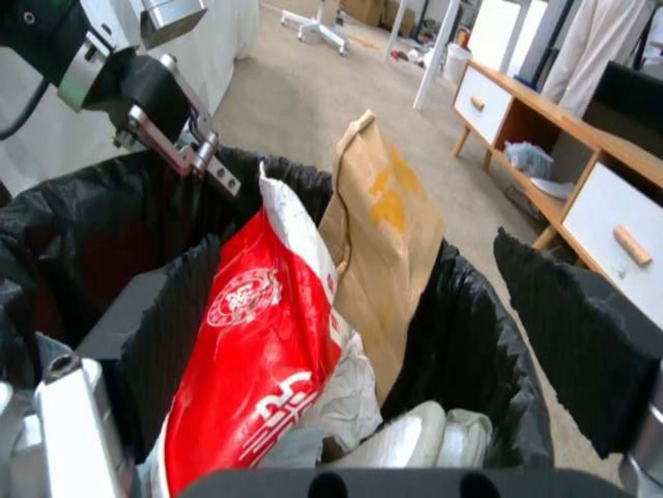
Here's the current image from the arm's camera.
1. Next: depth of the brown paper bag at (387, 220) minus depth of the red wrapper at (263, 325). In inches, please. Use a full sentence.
The front-to-back separation from the red wrapper at (263, 325) back to the brown paper bag at (387, 220) is 1.2 inches.
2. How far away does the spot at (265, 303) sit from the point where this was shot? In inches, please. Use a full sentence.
Along the camera's viewing axis, the spot at (265, 303) is 5.9 inches out.
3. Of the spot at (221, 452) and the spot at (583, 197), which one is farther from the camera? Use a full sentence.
Of the pair the spot at (583, 197) and the spot at (221, 452), the one farther out is the spot at (583, 197).
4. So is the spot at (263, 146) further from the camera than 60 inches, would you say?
Nope.
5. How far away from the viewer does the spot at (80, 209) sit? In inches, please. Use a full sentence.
The depth of the spot at (80, 209) is 7.1 inches.
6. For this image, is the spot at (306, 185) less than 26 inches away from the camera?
Yep.
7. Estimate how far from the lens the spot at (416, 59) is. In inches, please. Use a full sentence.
The range from the camera to the spot at (416, 59) is 153.0 inches.
